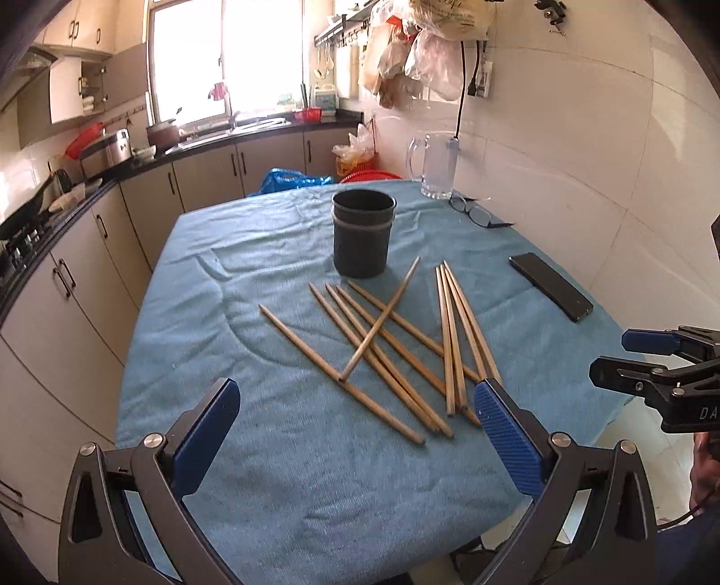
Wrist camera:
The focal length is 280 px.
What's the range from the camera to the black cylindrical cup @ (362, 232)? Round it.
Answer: 32 cm
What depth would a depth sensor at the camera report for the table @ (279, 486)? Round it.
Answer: 17 cm
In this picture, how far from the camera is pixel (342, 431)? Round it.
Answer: 21 cm
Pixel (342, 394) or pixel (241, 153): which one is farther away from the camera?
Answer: pixel (241, 153)
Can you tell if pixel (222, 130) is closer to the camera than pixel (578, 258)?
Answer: nope
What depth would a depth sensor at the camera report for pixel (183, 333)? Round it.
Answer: 29 cm
